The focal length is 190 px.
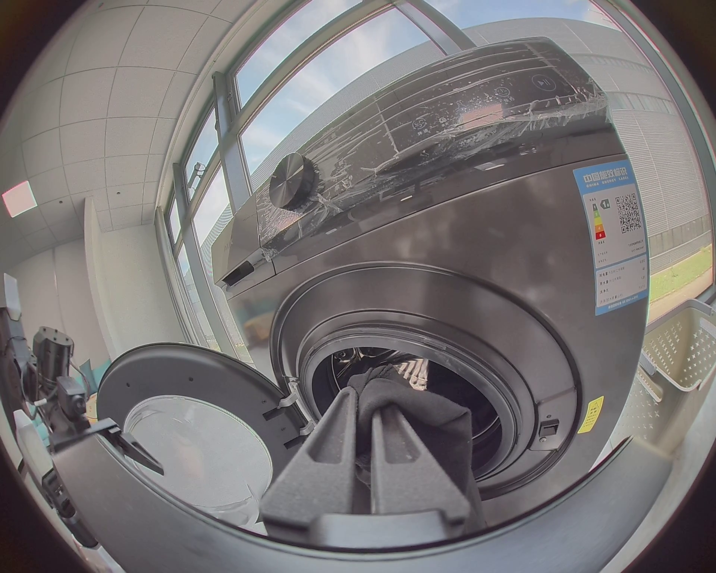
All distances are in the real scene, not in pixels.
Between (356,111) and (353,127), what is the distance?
0.73 inches

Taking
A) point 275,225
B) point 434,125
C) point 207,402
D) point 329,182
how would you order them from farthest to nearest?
1. point 207,402
2. point 275,225
3. point 329,182
4. point 434,125

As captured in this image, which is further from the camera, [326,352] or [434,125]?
[326,352]

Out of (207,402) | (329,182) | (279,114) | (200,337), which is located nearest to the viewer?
(329,182)

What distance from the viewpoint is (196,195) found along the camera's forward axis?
5.640 ft

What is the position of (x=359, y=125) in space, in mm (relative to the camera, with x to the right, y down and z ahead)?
(1, -142, 140)

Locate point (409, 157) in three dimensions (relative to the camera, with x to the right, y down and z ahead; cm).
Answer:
(3.6, -9.3, 12.2)

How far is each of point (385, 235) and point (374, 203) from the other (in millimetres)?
28

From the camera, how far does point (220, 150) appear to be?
110.3cm

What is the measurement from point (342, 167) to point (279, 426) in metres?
0.403

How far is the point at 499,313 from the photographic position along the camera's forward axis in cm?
13.4

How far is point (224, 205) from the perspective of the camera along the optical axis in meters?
1.481

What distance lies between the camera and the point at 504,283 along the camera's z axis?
12.3cm

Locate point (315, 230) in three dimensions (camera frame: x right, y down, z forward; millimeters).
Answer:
(-44, -56, 189)

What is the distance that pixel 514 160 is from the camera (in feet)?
0.309

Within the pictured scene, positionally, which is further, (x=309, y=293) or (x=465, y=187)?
(x=309, y=293)

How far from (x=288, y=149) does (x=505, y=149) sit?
1.298 metres

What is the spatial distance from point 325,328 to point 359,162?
186 mm

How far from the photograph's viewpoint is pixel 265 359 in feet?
1.096

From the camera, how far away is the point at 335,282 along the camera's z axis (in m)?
0.202

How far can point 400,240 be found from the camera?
153 mm

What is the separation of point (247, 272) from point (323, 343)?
0.164 meters

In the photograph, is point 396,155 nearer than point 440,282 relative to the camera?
Yes
